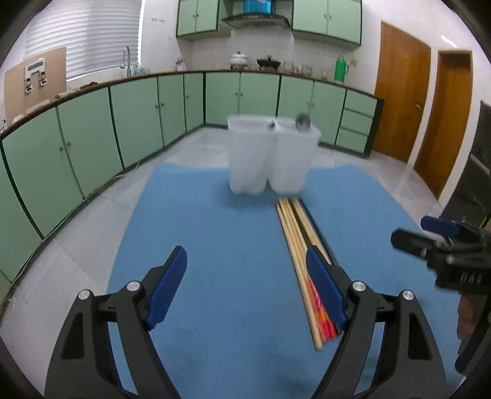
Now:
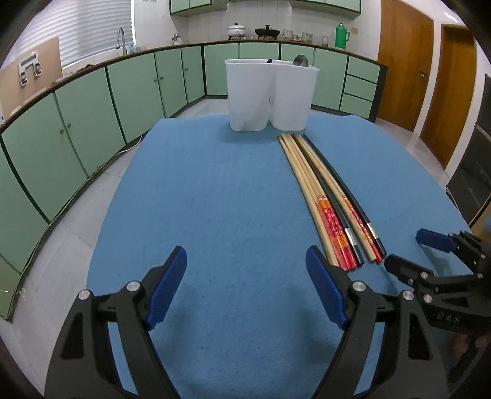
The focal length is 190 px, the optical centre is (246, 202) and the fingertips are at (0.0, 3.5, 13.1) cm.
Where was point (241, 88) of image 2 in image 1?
[244, 154]
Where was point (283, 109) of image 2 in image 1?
[281, 173]
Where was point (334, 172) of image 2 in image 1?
[325, 243]
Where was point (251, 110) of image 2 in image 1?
[252, 175]
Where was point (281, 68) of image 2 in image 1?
[282, 136]
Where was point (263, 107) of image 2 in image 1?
[262, 172]
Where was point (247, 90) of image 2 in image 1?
[249, 156]
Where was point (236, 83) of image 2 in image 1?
[238, 148]
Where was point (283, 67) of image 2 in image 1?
[284, 135]
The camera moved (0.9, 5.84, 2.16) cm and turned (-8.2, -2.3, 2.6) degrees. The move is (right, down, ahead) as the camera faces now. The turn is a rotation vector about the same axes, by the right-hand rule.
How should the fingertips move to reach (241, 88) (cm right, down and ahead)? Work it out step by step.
In image 1: (244, 154)
Lens distortion: too large to triangulate
Depth by eye ≈ 24.7 cm
Right of the camera ≈ -0.7 cm
Down from the camera ≈ -17.1 cm
Offset = (right, down, depth) - fingertips = (-0.7, -17.1, 24.7) - (0.0, 3.5, 13.1) = (-0.7, -20.6, 11.6) cm
Between the fingers? no
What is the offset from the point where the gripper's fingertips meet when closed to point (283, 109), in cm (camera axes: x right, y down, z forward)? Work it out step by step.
In image 1: (281, 173)
Lens distortion: too large to triangulate
Depth by eye ≈ 28.8 cm
Right of the camera ≈ 6.2 cm
Down from the camera ≈ -15.7 cm
Offset = (right, down, depth) - fingertips = (6.2, -15.7, 28.8) - (0.0, 3.5, 13.1) = (6.2, -19.2, 15.7) cm
Between the fingers? no
